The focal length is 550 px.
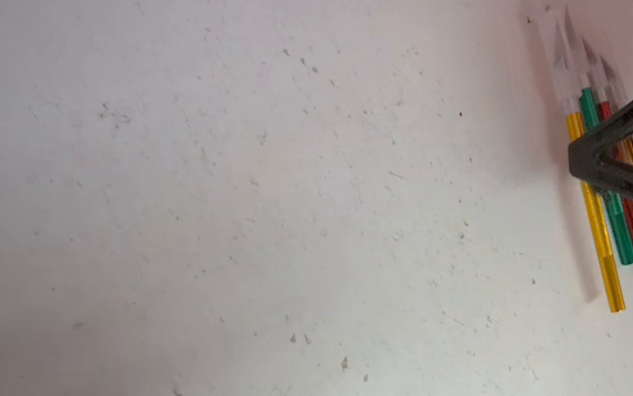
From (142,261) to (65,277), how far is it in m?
0.019

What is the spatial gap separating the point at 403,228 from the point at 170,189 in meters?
0.083

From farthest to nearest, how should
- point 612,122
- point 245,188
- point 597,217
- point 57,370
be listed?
point 597,217
point 612,122
point 245,188
point 57,370

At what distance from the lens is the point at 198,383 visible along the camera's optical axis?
0.580 ft

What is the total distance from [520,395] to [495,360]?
20 mm

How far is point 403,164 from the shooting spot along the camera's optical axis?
0.230 meters

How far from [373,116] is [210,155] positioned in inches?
2.61

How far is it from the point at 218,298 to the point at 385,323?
0.196 feet

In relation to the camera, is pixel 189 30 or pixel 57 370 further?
pixel 189 30

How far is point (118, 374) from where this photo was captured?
0.559ft

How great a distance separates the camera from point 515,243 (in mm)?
243

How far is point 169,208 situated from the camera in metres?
0.190

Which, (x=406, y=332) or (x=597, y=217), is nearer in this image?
(x=406, y=332)

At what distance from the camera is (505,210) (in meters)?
0.246

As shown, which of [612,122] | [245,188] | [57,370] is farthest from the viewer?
[612,122]

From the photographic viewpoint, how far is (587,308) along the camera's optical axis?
0.821ft

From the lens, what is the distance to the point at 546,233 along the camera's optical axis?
25.3cm

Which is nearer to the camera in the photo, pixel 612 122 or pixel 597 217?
pixel 612 122

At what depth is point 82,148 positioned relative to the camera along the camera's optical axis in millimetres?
186

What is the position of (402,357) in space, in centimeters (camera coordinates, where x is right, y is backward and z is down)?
(3.3, -20.4, 5.7)

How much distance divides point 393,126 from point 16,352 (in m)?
0.143

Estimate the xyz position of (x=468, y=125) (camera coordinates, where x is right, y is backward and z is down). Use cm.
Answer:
(7.0, -25.1, -3.1)

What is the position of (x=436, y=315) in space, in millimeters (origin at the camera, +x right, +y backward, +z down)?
(48, -215, 44)
